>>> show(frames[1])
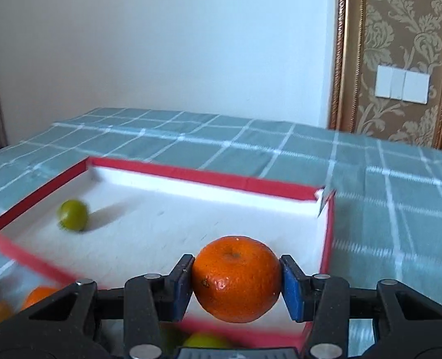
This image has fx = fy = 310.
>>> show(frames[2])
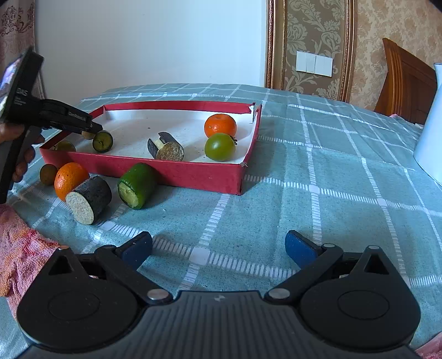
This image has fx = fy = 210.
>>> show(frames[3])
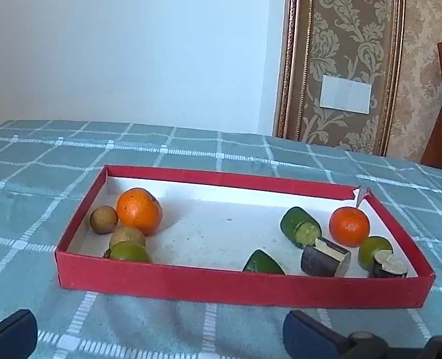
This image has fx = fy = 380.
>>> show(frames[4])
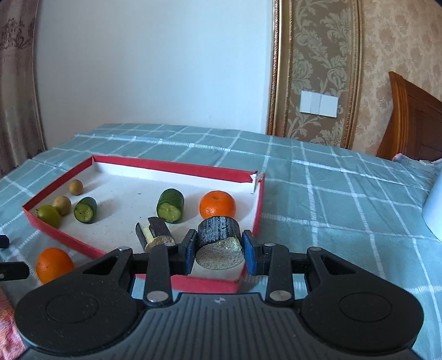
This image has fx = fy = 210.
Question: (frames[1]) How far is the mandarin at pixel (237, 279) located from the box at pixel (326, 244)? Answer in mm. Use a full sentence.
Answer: From the mandarin at pixel (237, 279) to the box at pixel (326, 244) it is 154 millimeters.

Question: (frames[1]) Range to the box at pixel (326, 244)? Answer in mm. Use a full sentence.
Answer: The distance between the lens and the box at pixel (326, 244) is 243 millimeters.

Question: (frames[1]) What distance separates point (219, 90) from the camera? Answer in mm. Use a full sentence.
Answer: Seen from the camera, point (219, 90) lies at a depth of 885 millimeters.

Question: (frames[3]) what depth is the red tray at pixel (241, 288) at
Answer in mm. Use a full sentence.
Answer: The red tray at pixel (241, 288) appears at a camera distance of 256 millimeters.

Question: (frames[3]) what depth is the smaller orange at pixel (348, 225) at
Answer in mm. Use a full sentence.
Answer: The camera is separated from the smaller orange at pixel (348, 225) by 360 millimeters.

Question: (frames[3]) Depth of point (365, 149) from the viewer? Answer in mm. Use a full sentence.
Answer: Point (365, 149) appears at a camera distance of 1075 millimeters.

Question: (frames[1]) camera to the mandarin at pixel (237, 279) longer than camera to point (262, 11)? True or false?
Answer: false

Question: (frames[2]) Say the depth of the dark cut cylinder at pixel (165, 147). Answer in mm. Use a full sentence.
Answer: The depth of the dark cut cylinder at pixel (165, 147) is 211 millimeters.

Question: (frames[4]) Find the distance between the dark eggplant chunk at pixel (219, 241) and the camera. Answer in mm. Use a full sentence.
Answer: The dark eggplant chunk at pixel (219, 241) appears at a camera distance of 117 millimeters.

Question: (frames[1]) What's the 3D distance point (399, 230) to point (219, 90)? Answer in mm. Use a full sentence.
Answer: From point (399, 230) to point (219, 90) it is 701 millimeters.

